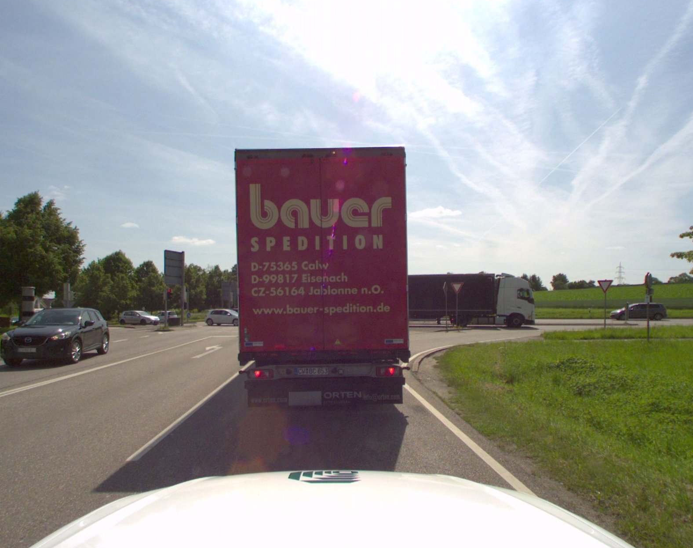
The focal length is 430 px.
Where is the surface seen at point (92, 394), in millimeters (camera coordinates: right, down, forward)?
(-4720, 2196, 7413)

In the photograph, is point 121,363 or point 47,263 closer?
point 121,363

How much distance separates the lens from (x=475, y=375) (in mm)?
9633

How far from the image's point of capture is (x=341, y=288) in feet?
21.8

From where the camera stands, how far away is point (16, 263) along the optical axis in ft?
88.1

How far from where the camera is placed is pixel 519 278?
32233 mm

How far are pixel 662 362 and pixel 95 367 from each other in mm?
15352

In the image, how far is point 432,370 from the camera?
1071 cm

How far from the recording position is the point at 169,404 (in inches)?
262

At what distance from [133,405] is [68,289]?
83.6 ft

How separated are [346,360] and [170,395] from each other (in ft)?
11.2

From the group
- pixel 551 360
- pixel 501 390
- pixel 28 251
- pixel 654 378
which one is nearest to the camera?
pixel 501 390

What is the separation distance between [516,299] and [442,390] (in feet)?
85.3

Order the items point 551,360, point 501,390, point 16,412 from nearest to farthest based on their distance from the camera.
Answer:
1. point 16,412
2. point 501,390
3. point 551,360

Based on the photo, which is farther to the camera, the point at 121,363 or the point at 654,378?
the point at 121,363

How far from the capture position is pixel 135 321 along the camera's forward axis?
129 ft

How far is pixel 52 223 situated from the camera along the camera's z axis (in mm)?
29601

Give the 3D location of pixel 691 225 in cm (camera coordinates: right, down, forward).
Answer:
(977, -130, 1308)

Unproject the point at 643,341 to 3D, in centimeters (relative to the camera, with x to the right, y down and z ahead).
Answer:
(1205, 279, 1819)

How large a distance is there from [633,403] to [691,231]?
26.2ft

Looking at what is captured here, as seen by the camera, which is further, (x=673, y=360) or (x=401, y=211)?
(x=673, y=360)

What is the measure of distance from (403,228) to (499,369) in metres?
7.60

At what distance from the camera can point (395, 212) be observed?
653 cm
